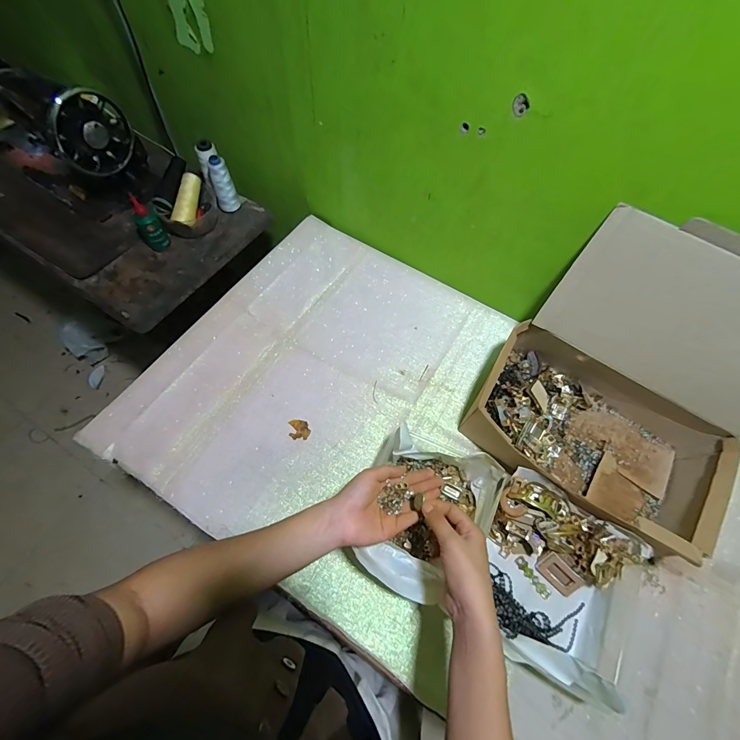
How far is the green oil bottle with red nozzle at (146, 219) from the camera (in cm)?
70.7
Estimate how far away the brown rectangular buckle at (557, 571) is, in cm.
50.0
